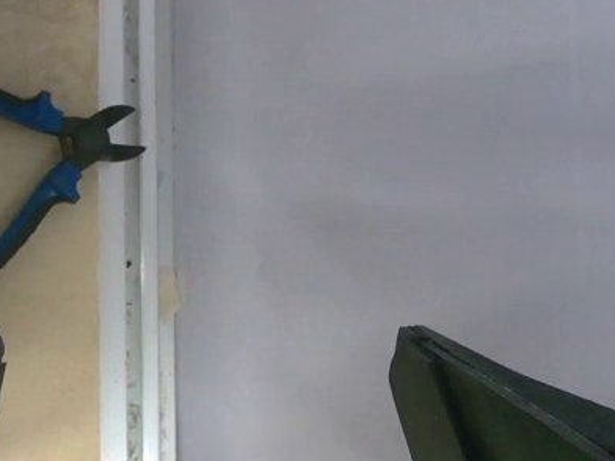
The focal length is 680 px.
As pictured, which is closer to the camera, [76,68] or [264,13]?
[76,68]

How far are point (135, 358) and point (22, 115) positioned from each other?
5.66 inches

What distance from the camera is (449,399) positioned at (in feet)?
0.394

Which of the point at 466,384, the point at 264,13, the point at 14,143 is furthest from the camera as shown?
the point at 264,13

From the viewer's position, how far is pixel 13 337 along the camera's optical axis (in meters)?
0.328

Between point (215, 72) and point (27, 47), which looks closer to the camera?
point (27, 47)

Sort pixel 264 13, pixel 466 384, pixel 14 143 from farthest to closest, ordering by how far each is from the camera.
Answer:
pixel 264 13 → pixel 14 143 → pixel 466 384

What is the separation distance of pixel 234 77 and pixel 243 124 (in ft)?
0.089

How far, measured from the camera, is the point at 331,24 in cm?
37.4

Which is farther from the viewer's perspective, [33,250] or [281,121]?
[281,121]

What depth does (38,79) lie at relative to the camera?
0.334 meters

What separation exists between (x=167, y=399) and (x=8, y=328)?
0.098 metres

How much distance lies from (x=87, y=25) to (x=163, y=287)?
149 millimetres

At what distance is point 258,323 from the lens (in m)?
0.384

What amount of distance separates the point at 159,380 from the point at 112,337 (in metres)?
0.040

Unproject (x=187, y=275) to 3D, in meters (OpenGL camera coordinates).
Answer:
(-0.068, -0.025, -0.380)

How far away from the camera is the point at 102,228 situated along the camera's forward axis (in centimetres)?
34.8

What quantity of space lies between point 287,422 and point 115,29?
238mm

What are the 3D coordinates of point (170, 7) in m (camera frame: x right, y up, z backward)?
(-0.080, 0.129, -0.382)

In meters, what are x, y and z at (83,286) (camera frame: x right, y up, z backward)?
(-0.117, -0.029, -0.345)

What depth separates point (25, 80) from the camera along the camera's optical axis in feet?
1.085

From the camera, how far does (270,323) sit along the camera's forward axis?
1.262 feet

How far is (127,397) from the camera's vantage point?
1.187 ft
